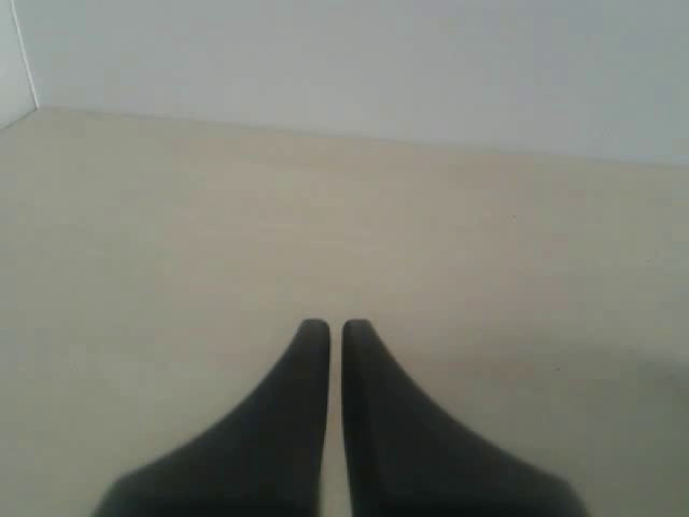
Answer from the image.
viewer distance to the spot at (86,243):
44.9 centimetres
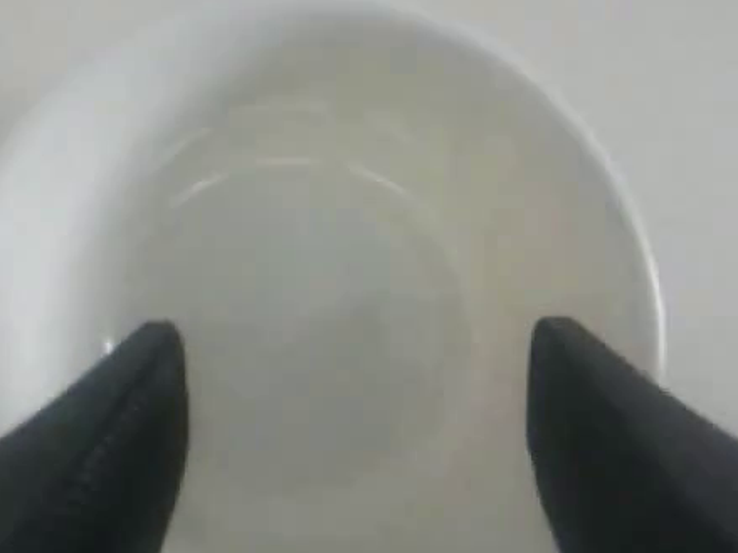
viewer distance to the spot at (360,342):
19.9 centimetres
